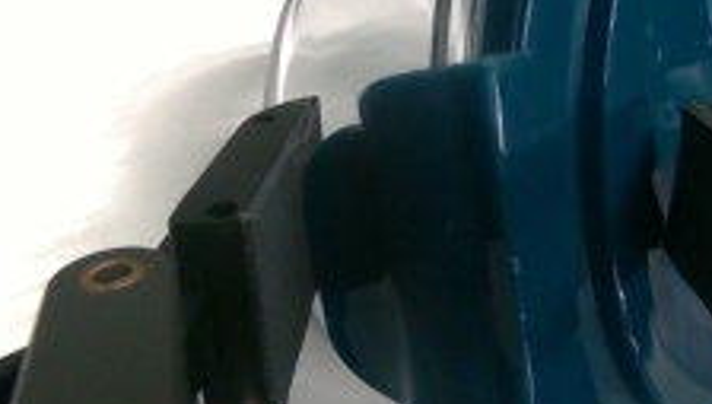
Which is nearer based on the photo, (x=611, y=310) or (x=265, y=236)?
(x=265, y=236)

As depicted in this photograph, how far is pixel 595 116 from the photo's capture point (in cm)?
9.2

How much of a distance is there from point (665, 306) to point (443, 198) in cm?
5.8

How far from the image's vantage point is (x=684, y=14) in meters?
0.117

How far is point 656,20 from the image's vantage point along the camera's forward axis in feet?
0.347

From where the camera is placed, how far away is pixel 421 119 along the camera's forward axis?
82 mm

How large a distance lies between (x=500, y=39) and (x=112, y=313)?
0.176 ft

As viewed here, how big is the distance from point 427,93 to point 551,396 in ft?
0.142

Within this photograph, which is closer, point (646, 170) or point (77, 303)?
point (77, 303)

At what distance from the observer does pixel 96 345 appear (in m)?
0.065

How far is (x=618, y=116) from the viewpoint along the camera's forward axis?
0.095 meters

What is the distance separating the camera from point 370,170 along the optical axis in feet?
0.296

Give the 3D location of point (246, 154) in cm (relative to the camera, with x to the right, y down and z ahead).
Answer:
(-1.4, -0.6, 9.2)

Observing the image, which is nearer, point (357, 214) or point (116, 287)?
point (116, 287)

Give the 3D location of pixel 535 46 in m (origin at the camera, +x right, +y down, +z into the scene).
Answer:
(0.023, -0.020, 0.084)

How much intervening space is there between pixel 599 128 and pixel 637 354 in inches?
1.52

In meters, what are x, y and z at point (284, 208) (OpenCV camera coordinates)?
(-0.008, 0.001, 0.087)

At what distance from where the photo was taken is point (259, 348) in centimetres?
7.9

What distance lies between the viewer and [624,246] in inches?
3.91

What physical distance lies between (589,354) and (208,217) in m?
0.058

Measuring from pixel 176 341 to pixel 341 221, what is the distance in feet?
0.116
